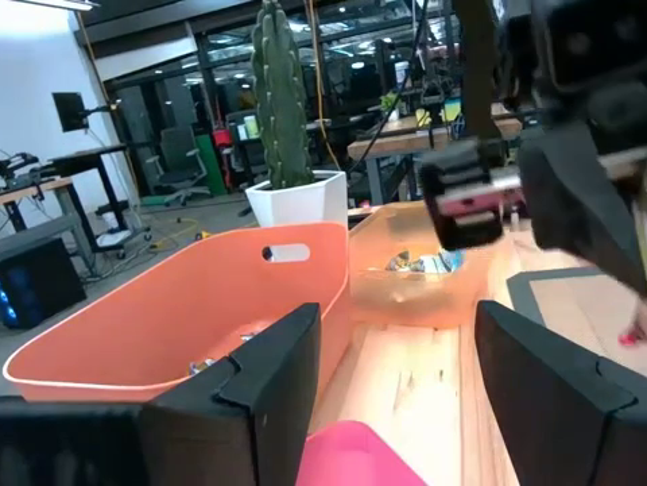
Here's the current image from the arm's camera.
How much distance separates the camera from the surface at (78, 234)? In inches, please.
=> 141.7in
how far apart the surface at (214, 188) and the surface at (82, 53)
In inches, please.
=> 73.6in
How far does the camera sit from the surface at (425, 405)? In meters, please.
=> 0.337m
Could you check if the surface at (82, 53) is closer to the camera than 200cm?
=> Nope
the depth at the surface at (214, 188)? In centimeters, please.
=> 491.3cm
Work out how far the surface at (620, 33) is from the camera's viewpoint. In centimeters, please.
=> 17.1cm
